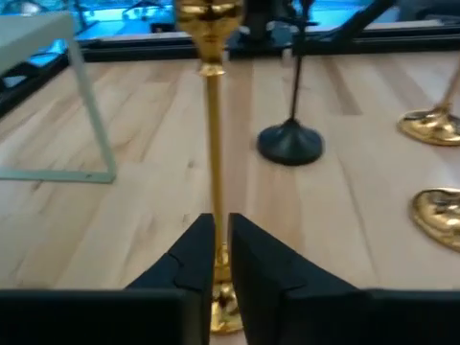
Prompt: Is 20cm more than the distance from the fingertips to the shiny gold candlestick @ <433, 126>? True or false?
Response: false

